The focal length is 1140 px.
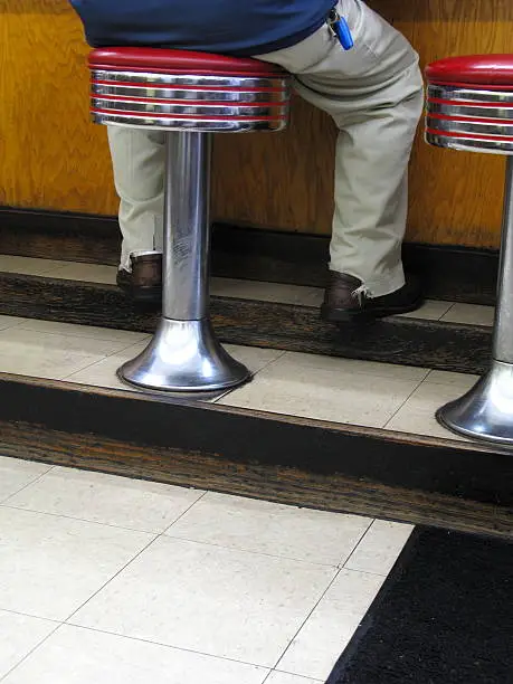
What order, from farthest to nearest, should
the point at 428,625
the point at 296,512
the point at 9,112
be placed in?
the point at 9,112, the point at 296,512, the point at 428,625

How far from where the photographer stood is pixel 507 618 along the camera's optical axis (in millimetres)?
2000

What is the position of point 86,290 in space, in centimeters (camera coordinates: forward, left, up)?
(311, 46, 14)

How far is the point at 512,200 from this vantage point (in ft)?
7.60

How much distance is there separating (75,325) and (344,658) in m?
1.54

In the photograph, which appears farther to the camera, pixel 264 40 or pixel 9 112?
pixel 9 112

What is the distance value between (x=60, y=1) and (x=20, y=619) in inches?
76.7

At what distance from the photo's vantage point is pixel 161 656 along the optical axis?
1.86 meters

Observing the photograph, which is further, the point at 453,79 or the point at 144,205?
the point at 144,205

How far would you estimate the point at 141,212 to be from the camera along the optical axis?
9.61 ft

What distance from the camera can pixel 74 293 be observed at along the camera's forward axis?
10.3 ft

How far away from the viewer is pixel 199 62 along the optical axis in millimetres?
2283

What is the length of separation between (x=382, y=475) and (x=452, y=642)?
495 millimetres

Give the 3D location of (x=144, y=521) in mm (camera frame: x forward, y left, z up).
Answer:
(2338, 229, -367)

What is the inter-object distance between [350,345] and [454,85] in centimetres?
86

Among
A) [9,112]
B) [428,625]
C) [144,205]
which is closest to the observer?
[428,625]

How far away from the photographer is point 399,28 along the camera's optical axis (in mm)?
2934

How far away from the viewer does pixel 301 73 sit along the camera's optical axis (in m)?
2.46

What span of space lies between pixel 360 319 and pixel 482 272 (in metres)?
0.43

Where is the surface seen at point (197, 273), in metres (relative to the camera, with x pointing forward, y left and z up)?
(2.62, 0.14, 0.16)

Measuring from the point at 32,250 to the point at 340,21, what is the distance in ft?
4.91

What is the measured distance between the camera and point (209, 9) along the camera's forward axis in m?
2.22
